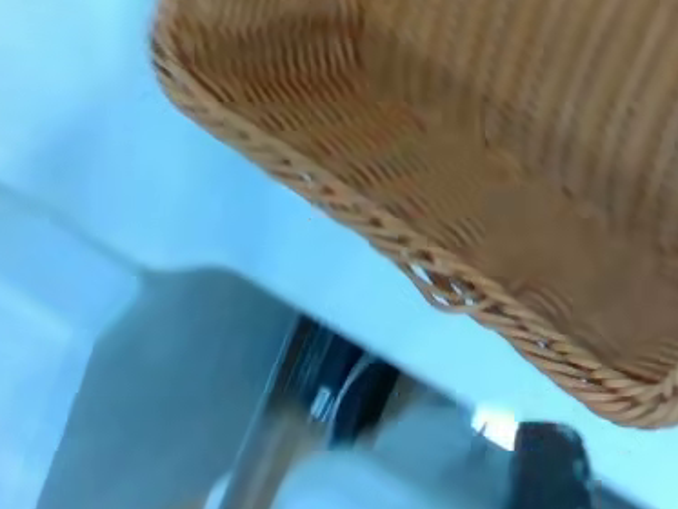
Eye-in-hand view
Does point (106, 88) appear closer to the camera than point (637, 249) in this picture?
no

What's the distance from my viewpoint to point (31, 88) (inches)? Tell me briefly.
Estimated at 27.7 in.

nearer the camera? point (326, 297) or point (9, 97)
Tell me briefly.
Point (326, 297), it seems.

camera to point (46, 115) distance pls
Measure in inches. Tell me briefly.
Close to 27.6 in.

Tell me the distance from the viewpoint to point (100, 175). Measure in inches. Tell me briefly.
26.9 in from the camera.

